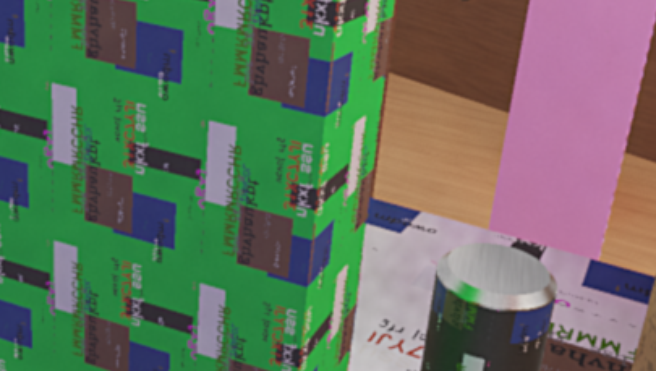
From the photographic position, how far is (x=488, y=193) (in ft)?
8.987

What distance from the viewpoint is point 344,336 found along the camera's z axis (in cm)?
31.3

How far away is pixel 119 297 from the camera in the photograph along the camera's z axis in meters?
0.290

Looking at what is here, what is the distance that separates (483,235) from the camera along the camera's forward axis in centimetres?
67.2

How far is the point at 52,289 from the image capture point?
301 millimetres

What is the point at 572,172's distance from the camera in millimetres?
1730

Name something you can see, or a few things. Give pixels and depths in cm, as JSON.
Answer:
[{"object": "box", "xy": [94, 177], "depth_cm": 27.6}]
